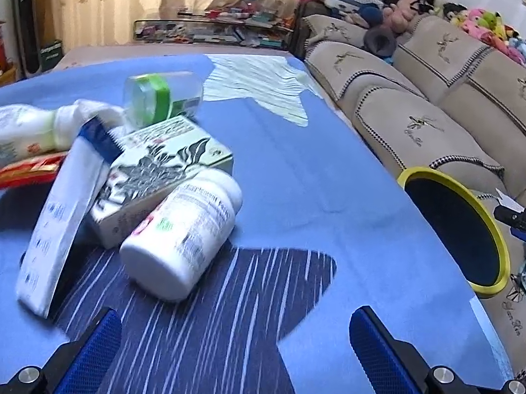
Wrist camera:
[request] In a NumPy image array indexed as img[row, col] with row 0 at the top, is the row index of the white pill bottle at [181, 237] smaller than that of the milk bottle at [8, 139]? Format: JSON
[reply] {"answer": "no"}
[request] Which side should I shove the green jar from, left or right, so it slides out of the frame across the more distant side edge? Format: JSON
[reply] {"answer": "left"}
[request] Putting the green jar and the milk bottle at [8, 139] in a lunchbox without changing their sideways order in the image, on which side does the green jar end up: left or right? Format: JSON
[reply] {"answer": "right"}
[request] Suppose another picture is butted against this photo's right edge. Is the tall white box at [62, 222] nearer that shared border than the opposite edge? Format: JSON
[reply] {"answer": "no"}
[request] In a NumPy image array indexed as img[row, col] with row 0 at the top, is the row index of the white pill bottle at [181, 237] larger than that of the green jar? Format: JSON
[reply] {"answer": "yes"}
